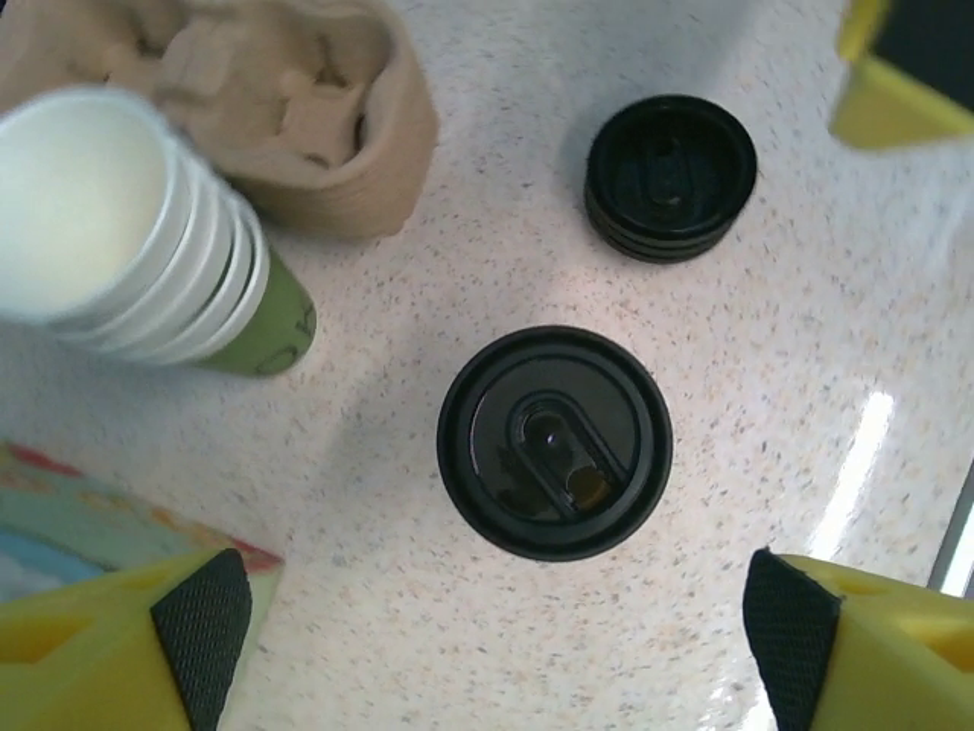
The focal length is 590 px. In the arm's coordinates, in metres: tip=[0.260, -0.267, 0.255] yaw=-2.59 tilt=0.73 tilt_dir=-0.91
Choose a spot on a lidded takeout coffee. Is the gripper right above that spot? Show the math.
Lidded takeout coffee: at (554, 443)
Spot straight below the gripper: (531, 545)
Error right in the picture ≈ 0.009 m
Error up in the picture ≈ 0.036 m
Picture right, in the arm's axes = (cos(yaw), sin(yaw)) = (cos(-2.59), sin(-2.59)) = (-0.852, -0.524)
Picture up, in the arm's axes = (-sin(yaw), cos(yaw)) = (0.524, -0.852)
Move = error right * picture right + error up * picture up = 0.009 * (-0.852, -0.524) + 0.036 * (0.524, -0.852) = (0.011, -0.035) m
Goal = tip + move = (0.260, -0.267) + (0.011, -0.035) = (0.271, -0.302) m
Length of the move = sqrt(0.011^2 + (-0.035)^2) = 0.037 m
Lined up (within 0.02 m)? 0.037 >= 0.02, so no
